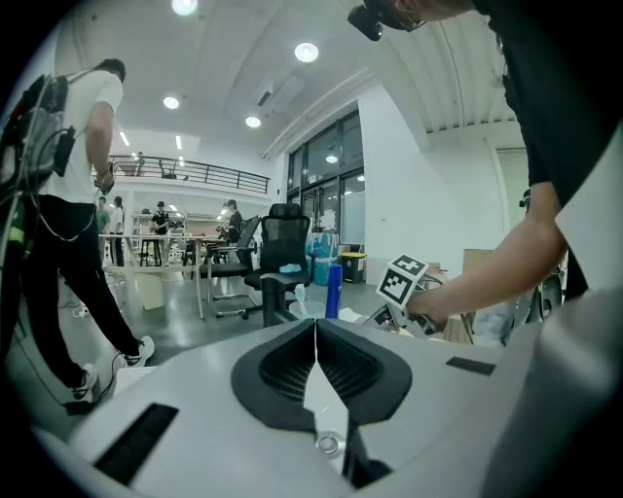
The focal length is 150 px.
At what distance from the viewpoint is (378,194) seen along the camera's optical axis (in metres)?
2.499

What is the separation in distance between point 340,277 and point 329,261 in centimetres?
205.5

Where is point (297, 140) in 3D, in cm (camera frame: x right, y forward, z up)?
(-53.2, 429.5, 363.7)

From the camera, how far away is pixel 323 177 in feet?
12.491

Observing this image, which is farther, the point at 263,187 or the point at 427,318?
the point at 263,187

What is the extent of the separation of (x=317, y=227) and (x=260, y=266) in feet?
9.410

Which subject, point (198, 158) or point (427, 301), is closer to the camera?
point (427, 301)

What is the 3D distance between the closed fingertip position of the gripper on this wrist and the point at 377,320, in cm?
24.6

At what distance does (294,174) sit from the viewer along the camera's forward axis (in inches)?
197.23

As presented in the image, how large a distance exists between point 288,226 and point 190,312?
1353 millimetres

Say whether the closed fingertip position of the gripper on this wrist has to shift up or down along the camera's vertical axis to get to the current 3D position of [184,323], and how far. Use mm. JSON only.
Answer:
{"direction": "down", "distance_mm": 608}

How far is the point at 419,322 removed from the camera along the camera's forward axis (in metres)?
0.230

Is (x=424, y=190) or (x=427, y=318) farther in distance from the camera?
(x=424, y=190)

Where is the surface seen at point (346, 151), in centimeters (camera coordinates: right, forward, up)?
(86.0, 339.3, 254.2)

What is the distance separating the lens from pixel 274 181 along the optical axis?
5364 millimetres

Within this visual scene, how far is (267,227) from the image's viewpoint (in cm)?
147.3

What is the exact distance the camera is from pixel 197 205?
457.4 cm

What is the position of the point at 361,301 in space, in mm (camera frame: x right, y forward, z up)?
(622, 1776, -683)

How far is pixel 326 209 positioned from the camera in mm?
3909

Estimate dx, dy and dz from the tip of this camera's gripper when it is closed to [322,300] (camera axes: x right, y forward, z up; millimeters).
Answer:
(112, 1673, -602)

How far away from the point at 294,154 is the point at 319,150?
139.6cm

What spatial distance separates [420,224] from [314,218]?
2.737m

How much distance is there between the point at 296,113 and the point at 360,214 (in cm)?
394.4

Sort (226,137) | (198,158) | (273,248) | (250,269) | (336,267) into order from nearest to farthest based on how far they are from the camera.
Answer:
1. (336,267)
2. (250,269)
3. (273,248)
4. (198,158)
5. (226,137)

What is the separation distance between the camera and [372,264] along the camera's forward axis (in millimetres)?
2537

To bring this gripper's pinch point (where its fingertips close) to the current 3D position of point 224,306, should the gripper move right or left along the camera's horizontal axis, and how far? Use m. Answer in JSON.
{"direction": "left", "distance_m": 0.982}

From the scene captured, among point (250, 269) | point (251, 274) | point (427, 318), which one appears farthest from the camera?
point (250, 269)
